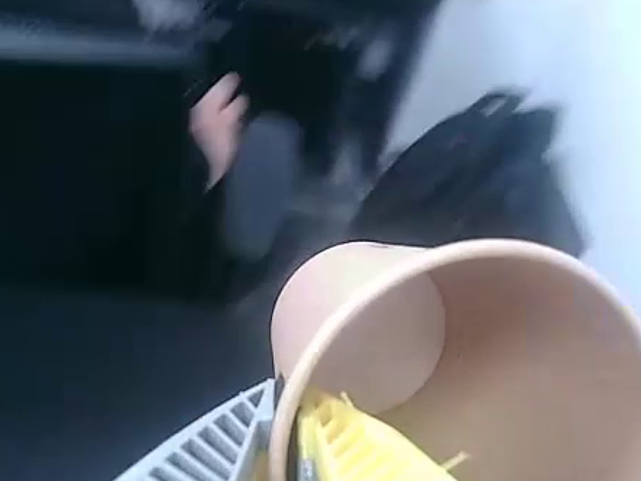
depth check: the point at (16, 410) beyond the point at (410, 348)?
yes
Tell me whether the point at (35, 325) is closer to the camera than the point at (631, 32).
yes
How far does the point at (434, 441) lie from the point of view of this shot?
~17.7 cm
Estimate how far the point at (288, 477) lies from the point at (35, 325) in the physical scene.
~43.1 cm
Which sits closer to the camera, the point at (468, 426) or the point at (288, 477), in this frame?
the point at (288, 477)
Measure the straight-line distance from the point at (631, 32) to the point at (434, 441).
~86.3 cm
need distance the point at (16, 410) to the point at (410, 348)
~35.2 cm
